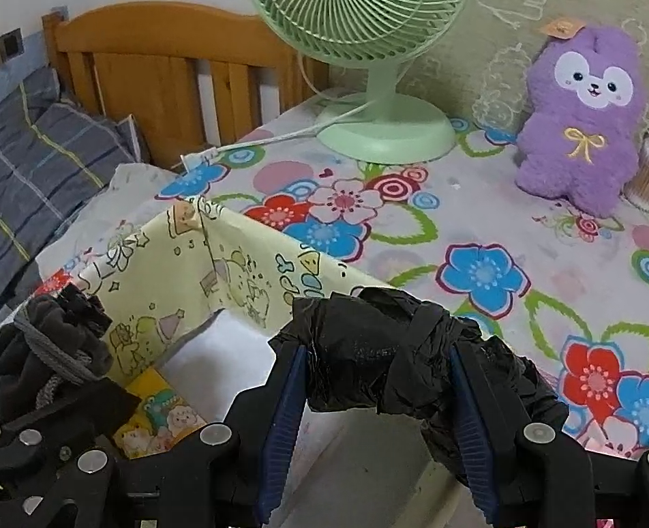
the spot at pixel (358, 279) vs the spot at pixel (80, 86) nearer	The spot at pixel (358, 279).
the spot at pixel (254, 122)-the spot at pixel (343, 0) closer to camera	The spot at pixel (343, 0).
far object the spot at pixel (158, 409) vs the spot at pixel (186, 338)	The spot at pixel (186, 338).
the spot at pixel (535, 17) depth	40.1 centimetres.
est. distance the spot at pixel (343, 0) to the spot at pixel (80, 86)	100.8 centimetres.
